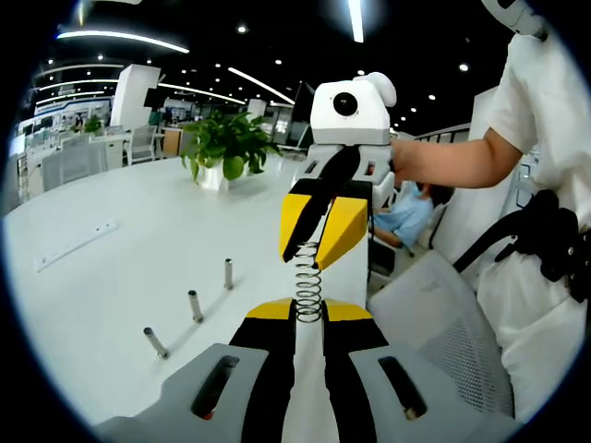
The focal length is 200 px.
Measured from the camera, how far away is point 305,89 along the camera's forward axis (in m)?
1.546

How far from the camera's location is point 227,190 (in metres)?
0.697

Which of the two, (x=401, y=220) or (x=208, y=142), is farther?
(x=401, y=220)

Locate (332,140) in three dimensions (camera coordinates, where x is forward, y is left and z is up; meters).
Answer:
(0.180, -0.027, 0.074)

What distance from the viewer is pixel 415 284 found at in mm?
264

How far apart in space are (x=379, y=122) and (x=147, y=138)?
331.2cm

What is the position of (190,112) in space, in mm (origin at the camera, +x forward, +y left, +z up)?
(4902, 3703, 3401)

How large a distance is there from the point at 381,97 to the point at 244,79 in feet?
20.820

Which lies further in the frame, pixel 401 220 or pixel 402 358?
pixel 401 220

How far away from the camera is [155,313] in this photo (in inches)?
7.67

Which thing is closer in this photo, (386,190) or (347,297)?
(386,190)

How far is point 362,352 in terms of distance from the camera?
59 millimetres

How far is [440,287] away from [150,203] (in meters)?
0.714

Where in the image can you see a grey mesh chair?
(443, 323)

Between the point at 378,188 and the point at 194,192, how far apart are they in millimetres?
652

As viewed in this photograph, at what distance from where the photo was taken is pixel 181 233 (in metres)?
0.387

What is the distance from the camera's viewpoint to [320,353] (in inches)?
8.76

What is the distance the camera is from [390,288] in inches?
12.27
